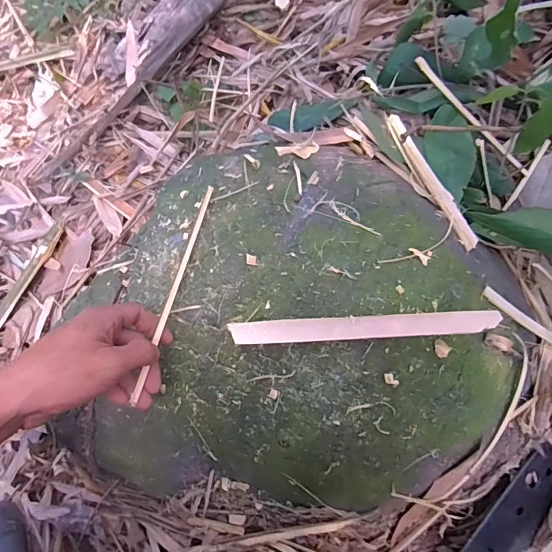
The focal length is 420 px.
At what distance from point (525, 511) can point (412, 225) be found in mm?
331

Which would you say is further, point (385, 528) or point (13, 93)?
point (13, 93)

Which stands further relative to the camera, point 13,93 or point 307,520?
point 13,93

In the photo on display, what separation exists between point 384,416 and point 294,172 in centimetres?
27.5

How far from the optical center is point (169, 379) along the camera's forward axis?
411 millimetres

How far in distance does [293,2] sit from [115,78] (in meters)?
0.48

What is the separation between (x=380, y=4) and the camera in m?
0.82

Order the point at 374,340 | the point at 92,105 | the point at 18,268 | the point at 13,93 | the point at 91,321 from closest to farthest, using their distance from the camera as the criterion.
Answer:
the point at 91,321 < the point at 374,340 < the point at 18,268 < the point at 92,105 < the point at 13,93

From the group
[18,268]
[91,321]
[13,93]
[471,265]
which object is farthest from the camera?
[13,93]

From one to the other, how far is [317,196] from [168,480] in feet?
1.12

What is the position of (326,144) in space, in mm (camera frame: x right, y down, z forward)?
(65, -169, 545)

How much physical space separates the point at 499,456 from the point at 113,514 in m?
0.46

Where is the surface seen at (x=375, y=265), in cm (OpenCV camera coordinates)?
(9.5, -1.0, 40.3)

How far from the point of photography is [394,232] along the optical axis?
1.401 feet

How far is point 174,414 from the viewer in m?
0.42

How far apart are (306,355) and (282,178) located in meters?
0.20

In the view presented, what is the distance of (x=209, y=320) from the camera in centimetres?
40.2

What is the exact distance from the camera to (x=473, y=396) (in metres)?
0.39

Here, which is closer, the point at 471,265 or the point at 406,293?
the point at 406,293

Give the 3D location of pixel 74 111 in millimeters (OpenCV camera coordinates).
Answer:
(-441, -361, 926)

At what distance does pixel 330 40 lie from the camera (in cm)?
86.2

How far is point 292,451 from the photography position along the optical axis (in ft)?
1.30

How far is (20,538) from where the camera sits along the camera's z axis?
1.805 feet
